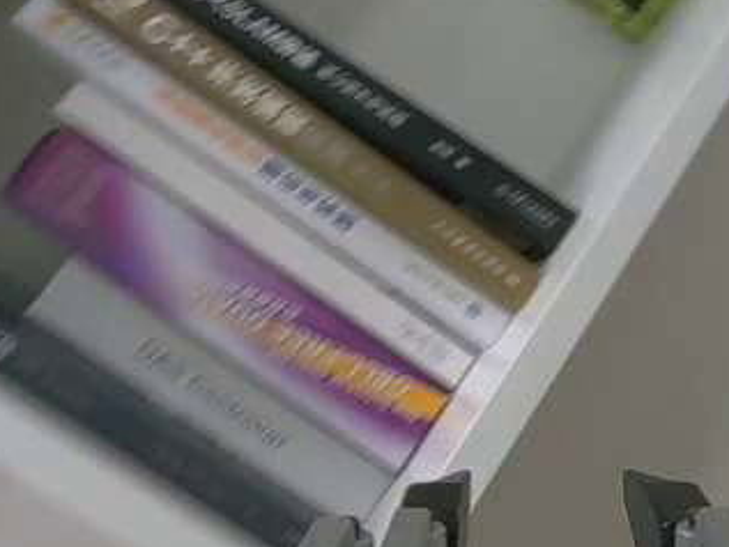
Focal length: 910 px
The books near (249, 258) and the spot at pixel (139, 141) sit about 0.068 m from each other.
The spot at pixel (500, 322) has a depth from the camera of 0.395 m.
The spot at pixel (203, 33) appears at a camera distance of 0.408 m.
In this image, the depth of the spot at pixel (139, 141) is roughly 0.407 m.
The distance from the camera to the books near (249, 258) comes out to 0.410 m.
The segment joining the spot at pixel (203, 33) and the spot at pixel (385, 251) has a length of 0.123 m.
